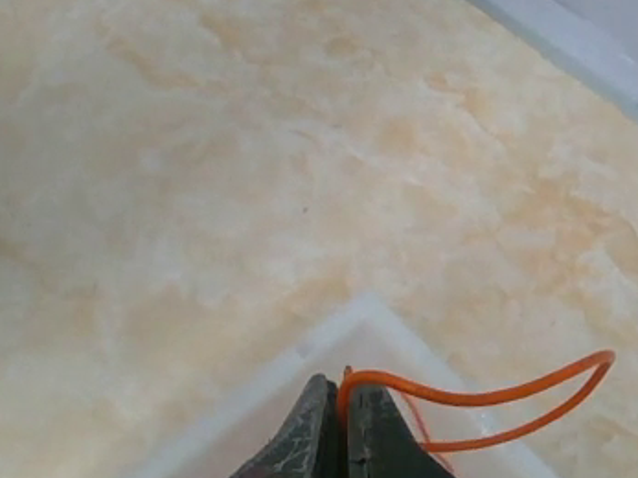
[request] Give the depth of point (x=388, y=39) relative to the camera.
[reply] 484 mm
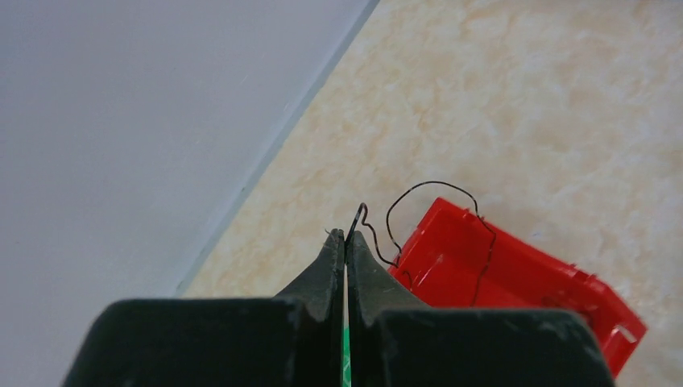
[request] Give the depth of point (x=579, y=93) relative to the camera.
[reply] 377 mm
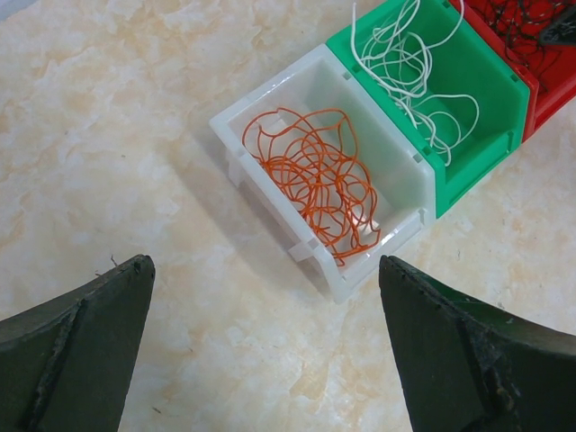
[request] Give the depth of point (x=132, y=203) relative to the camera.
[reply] 352 mm
